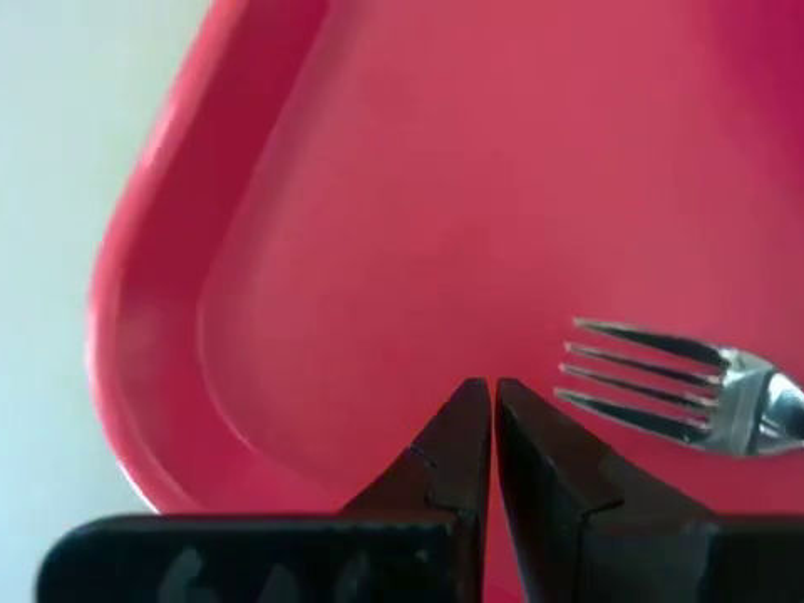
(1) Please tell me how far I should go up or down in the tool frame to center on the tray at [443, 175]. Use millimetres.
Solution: 36 millimetres up
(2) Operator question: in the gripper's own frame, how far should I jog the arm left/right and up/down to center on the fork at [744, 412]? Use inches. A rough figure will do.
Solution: 3 inches to the right, then 1 inch down
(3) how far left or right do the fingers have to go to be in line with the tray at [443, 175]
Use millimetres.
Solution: 10 millimetres to the left
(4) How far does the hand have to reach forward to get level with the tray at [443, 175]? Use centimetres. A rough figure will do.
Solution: 8 centimetres
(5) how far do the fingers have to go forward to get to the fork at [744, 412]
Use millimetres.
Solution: 34 millimetres
